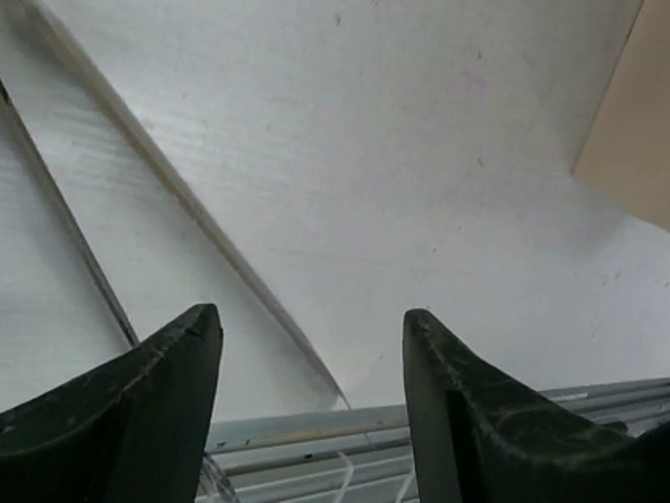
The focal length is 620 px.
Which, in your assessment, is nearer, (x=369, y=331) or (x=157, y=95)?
(x=157, y=95)

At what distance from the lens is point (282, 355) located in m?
0.302

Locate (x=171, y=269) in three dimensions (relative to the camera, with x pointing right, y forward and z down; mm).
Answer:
(-63, 242, 7)

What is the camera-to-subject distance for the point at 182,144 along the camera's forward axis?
0.721 feet

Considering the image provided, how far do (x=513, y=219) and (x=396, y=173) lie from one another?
0.344 ft

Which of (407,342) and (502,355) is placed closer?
(407,342)

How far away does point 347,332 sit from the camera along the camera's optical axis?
32.2cm

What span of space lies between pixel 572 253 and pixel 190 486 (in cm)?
35.3

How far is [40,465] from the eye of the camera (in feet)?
0.202

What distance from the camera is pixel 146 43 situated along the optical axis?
19.6cm

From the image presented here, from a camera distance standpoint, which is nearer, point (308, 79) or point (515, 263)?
point (308, 79)

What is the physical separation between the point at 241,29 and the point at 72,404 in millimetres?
158

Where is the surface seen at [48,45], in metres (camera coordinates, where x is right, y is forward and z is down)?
(-0.084, 0.180, -0.060)

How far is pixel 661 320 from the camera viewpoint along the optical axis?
578 millimetres

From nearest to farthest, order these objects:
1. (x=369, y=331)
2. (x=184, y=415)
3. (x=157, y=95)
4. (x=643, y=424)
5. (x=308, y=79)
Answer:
(x=184, y=415)
(x=157, y=95)
(x=308, y=79)
(x=369, y=331)
(x=643, y=424)

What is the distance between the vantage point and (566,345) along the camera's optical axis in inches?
18.98

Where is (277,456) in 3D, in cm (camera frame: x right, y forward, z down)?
(-3.2, 34.7, 11.4)

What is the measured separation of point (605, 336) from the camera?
52.0cm

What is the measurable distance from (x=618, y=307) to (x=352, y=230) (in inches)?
12.44

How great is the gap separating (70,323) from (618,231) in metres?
0.368

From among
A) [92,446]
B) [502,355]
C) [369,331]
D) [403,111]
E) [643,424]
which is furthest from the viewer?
[643,424]

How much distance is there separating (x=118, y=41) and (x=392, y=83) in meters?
0.114

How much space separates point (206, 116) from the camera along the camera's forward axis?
0.220m
